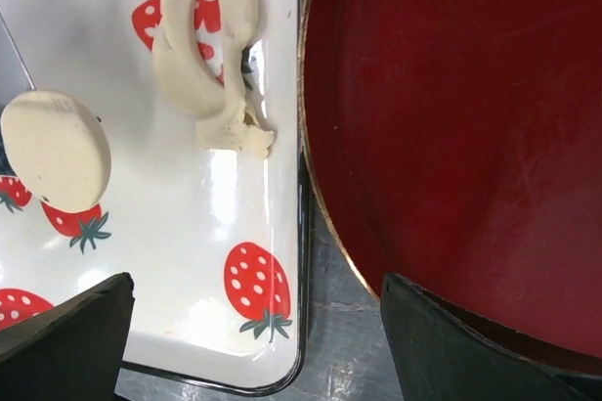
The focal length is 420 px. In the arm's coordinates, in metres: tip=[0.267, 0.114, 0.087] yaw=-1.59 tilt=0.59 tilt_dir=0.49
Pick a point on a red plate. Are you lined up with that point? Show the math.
Red plate: pixel (491, 105)
Where the gripper would land: (301, 219)
Error right in the image ≈ 0.078 m
Error up in the image ≈ 0.056 m
Image right, in the arm's axes = (cos(yaw), sin(yaw)) = (cos(-1.59), sin(-1.59)) = (-0.019, -1.000)
Image up, in the arm's axes = (-sin(yaw), cos(yaw)) = (1.000, -0.019)
Move = error right × image right + error up × image up = 0.078 × (-0.019, -1.000) + 0.056 × (1.000, -0.019) = (0.055, -0.079) m
Target = tip + move = (0.267, 0.114) + (0.055, -0.079) = (0.322, 0.035) m
Distance to move = √(0.055² + (-0.079)²) = 0.096 m
Lined up (within 0.02 m)? 0.096 ≥ 0.02, so no
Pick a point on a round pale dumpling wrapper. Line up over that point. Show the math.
Round pale dumpling wrapper: pixel (56, 143)
Where the gripper would land: (301, 219)
Error right in the image ≈ -0.097 m
Error up in the image ≈ 0.040 m
Image right, in the arm's axes = (cos(yaw), sin(yaw)) = (cos(-1.59), sin(-1.59)) = (-0.019, -1.000)
Image up, in the arm's axes = (-sin(yaw), cos(yaw)) = (1.000, -0.019)
Move = error right × image right + error up × image up = -0.097 × (-0.019, -1.000) + 0.040 × (1.000, -0.019) = (0.042, 0.096) m
Target = tip + move = (0.267, 0.114) + (0.042, 0.096) = (0.309, 0.210) m
Distance to move = √(0.042² + 0.096²) = 0.105 m
Lined up already (within 0.02 m)? 0.105 ≥ 0.02, so no
